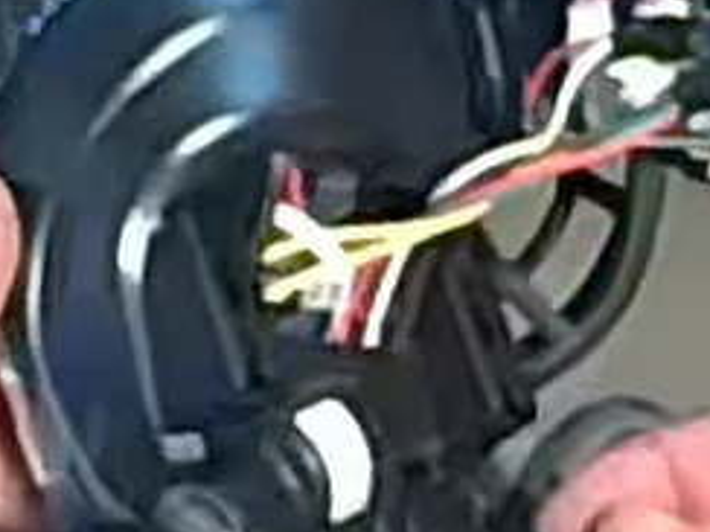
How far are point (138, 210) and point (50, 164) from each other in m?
0.022

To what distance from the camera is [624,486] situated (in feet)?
1.427

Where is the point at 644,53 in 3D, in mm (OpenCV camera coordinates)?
(58, -42, 456)

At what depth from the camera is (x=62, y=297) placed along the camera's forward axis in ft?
1.431

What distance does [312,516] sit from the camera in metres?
0.422

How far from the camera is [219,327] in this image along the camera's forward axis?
1.391 ft

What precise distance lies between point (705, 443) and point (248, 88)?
0.111 metres

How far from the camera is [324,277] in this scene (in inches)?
17.71

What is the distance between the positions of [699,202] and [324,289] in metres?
0.987

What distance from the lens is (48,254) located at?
0.437 meters

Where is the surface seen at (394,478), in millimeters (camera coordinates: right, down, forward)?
(8, 42, 451)

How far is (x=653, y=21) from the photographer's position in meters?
0.457

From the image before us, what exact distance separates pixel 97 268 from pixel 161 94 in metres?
0.036

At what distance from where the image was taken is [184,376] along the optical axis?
1.394ft

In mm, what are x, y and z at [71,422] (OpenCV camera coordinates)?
(-53, 29, 432)

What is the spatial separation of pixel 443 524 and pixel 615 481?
0.044 metres

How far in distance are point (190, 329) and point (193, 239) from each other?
17 millimetres

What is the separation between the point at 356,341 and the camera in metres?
0.472
